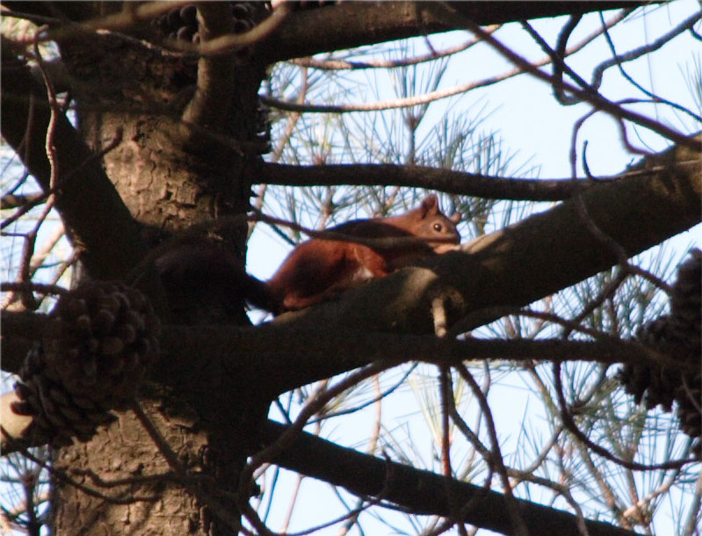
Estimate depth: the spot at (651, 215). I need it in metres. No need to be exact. ~0.85 m
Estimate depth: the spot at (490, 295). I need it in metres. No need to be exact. ~0.88 m
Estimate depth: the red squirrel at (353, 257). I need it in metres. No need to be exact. ~1.35 m
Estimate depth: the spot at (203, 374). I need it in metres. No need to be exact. ~0.96 m
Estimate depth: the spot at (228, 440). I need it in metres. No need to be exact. ~0.97 m
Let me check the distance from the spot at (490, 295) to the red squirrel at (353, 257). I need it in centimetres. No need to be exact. ~47 cm
